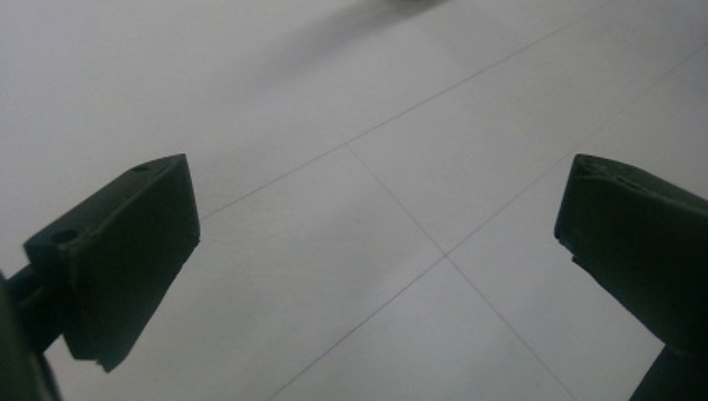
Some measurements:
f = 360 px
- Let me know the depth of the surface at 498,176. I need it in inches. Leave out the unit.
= 9.3
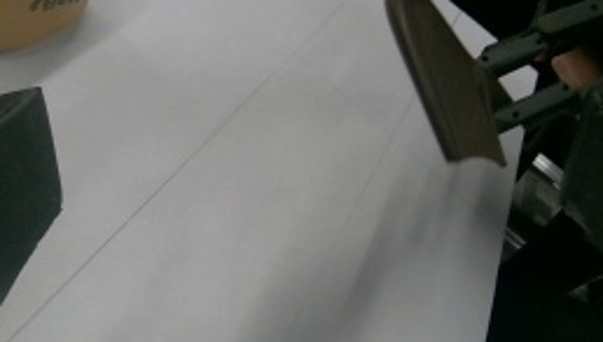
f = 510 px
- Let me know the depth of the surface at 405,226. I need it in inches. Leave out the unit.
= 12.8
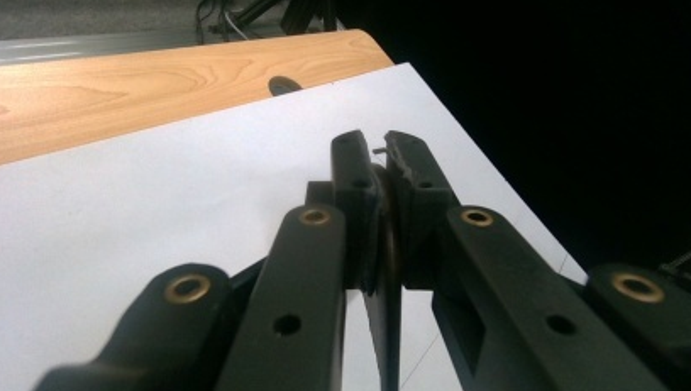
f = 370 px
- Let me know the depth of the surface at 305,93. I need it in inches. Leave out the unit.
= 17.0
